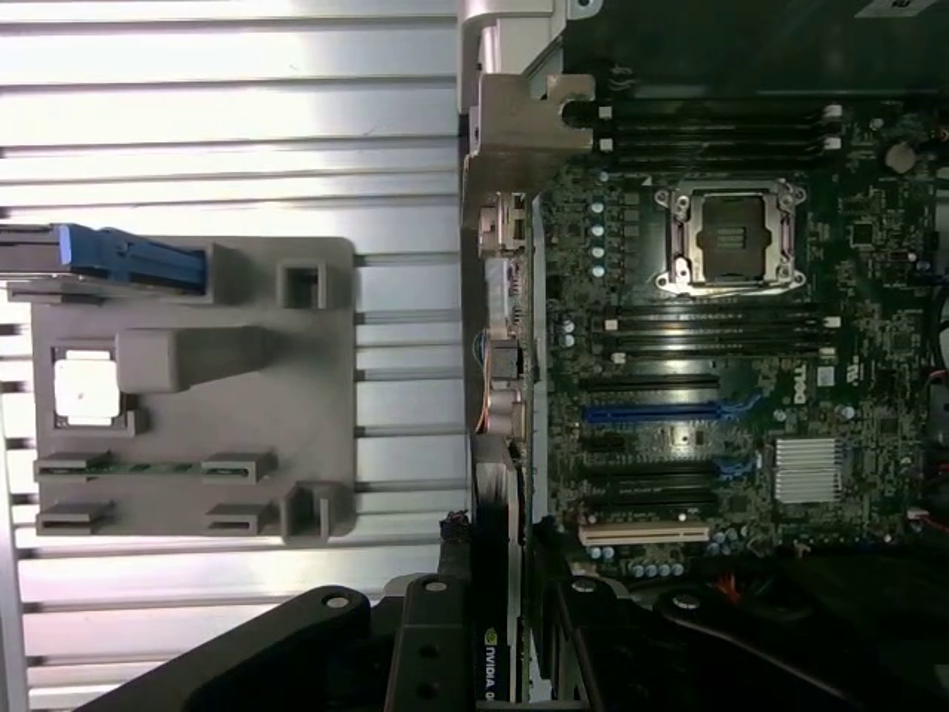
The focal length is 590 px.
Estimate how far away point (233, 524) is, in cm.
38.9
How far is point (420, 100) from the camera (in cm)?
39.6
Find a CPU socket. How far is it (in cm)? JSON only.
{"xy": [733, 226], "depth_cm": 38.5}
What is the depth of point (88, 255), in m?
0.25
